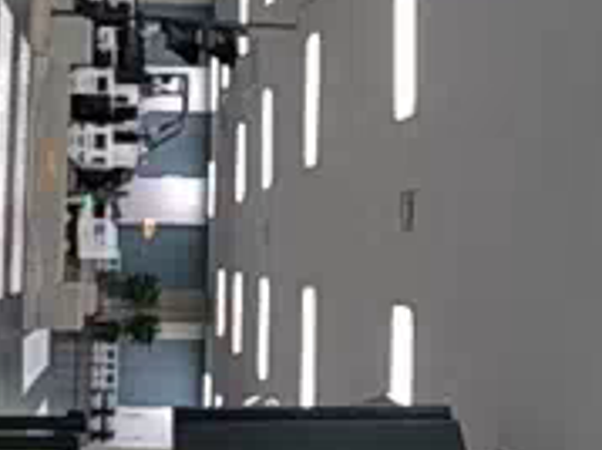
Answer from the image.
Distance of the spot at 425,394 from camera < 2 m? True or false?
False.

Is the spot at 294,132 more than 20 m from where the picture was taken? True or false?
False.

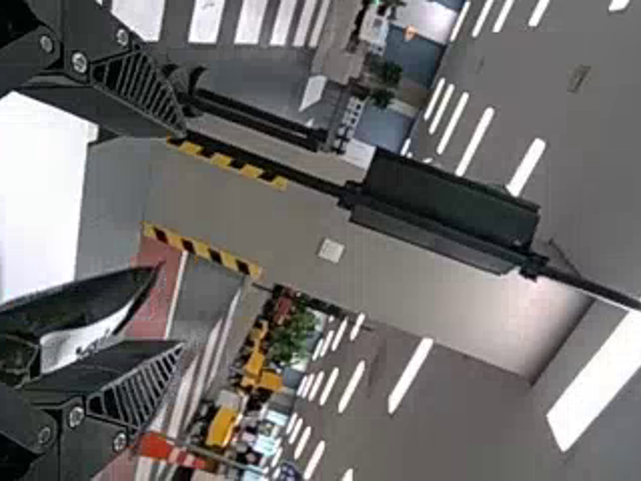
Distance of the spot at 485,265 from camera < 3.9 m? True or false?
True.

Is the spot at 447,427 more than 2.5 m from where the picture was taken? True or false?
True.

